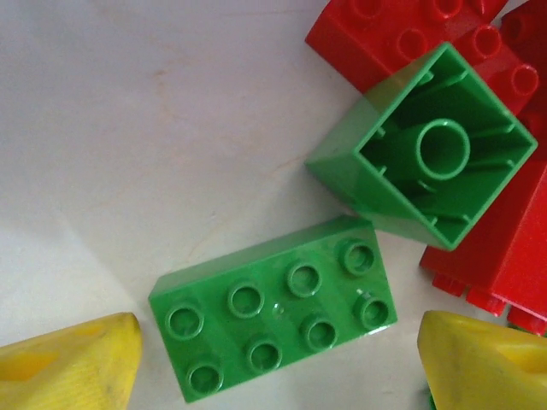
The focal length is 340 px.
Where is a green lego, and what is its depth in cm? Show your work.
Pixel: (240, 315)
Endpoints: (165, 343), (382, 264)
Apparent span = √((382 − 165)² + (343 − 264)²) = 231 px
Physical span ≈ 6.2 cm
Depth = focal length × physical span ÷ apparent span = 340 × 6.2 ÷ 231 = 9.1 cm
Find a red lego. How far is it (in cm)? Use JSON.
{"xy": [500, 260], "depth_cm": 8.9}
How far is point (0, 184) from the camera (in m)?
0.094
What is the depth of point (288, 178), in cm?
10.8
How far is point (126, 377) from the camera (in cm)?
8.7
